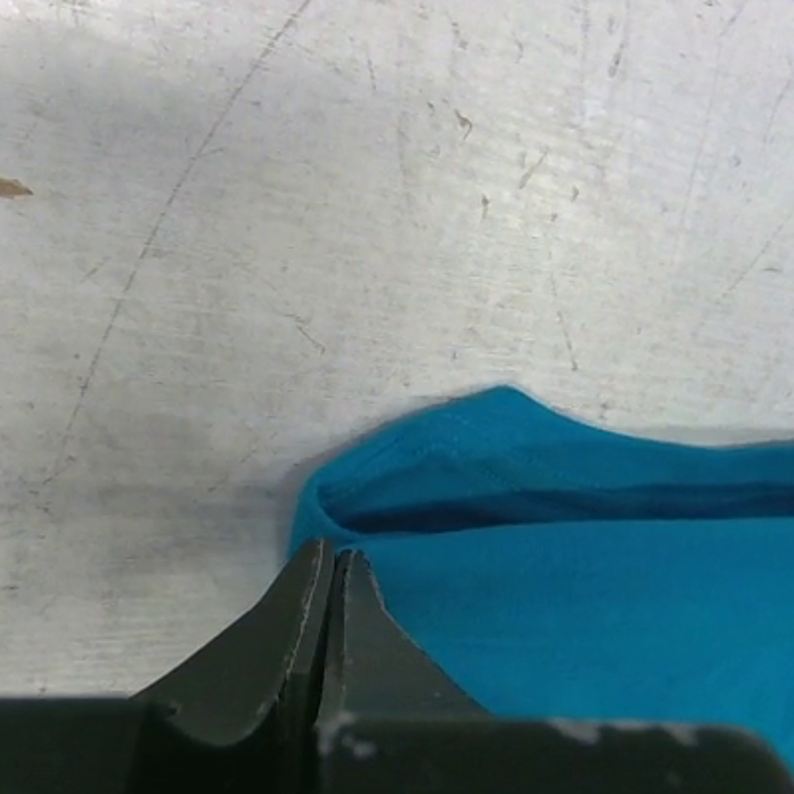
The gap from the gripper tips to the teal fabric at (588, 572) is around 8.3 cm.
